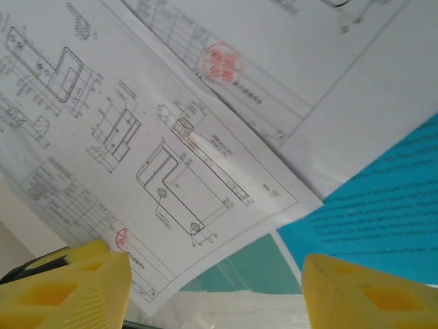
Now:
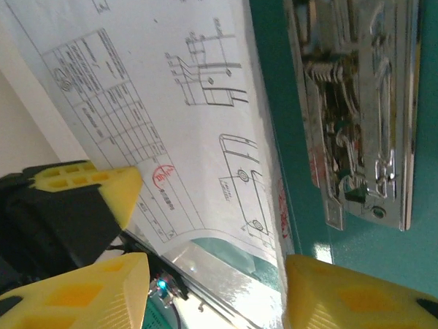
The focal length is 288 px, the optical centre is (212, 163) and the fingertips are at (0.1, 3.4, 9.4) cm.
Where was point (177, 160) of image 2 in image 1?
[126, 221]
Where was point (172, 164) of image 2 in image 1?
[124, 226]
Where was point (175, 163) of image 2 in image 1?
[126, 224]
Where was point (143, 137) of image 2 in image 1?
[97, 213]
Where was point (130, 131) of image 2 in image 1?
[87, 213]
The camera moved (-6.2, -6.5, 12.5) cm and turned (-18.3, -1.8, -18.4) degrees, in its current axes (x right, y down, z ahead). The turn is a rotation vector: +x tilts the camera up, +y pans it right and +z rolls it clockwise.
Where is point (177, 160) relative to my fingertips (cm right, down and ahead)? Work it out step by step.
Match in image 1: (126, 221)
Lens distortion: small
With the camera's turn undone = (126, 221) rotated by (18.3, 1.8, 18.4) degrees = (136, 101)
Shift in y = 101 - 160 = -59 px
Pixels from centre = 101 - 163 = -62 px
Depth = (focal length * move down - pixels from centre * move ahead) / shift = (288 * (-6.5) - (-62) * 12.5) / (-59) = (-1872 - (-775)) / (-59) = -1097 / (-59) = 18.6 cm
Right of the camera = (x - centre x) * depth / focal length = (177 - 212) * 18.6 / 288 = -2.3 cm
Down from the camera = (y - centre y) * depth / focal length = (160 - 163) * 18.6 / 288 = -0.2 cm
Offset = (right, down, depth) - fingertips = (-2.3, -0.2, 18.6) - (0.1, 3.4, 9.4) = (-2.4, -3.6, 9.2) cm
Is that point where the fingertips would close? no
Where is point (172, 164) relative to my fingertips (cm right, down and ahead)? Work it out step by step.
Match in image 1: (124, 226)
Lens distortion: small
With the camera's turn undone = (124, 226) rotated by (18.3, 1.8, 18.4) degrees = (133, 105)
Shift in y = 105 - 164 = -59 px
Pixels from centre = 105 - 163 = -58 px
Depth = (focal length * move down - pixels from centre * move ahead) / shift = (288 * (-6.5) - (-58) * 12.5) / (-59) = (-1872 - (-725)) / (-59) = -1147 / (-59) = 19.4 cm
Right of the camera = (x - centre x) * depth / focal length = (172 - 212) * 19.4 / 288 = -2.7 cm
Down from the camera = (y - centre y) * depth / focal length = (164 - 163) * 19.4 / 288 = 0.1 cm
Offset = (right, down, depth) - fingertips = (-2.7, 0.1, 19.4) - (0.1, 3.4, 9.4) = (-2.8, -3.3, 10.0) cm
Is that point where the fingertips would close? no
